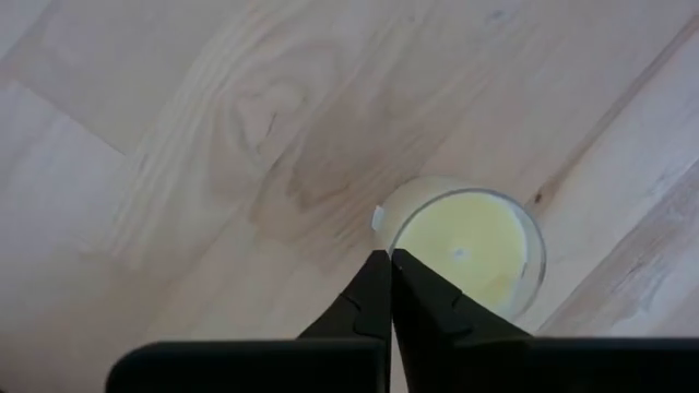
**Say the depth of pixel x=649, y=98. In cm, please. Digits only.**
15.1

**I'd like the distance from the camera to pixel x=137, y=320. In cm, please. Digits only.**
15.9

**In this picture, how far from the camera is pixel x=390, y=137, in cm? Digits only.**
14.7

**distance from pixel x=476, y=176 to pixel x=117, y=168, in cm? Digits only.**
15.0

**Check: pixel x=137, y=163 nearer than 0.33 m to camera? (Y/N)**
Y

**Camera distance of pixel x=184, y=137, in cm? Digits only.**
14.2

